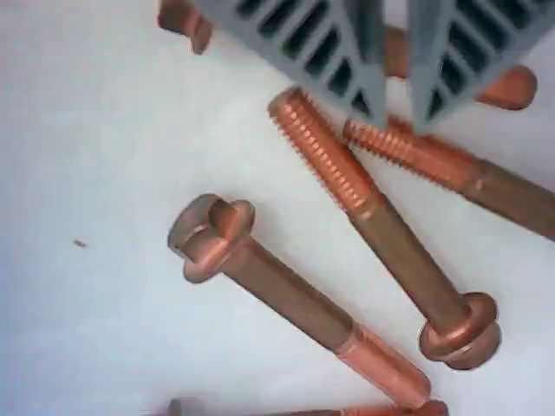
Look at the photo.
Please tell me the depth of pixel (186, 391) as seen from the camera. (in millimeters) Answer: 155
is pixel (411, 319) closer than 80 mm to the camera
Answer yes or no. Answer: no
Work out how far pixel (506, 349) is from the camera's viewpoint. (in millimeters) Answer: 145
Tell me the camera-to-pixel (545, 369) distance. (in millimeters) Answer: 140
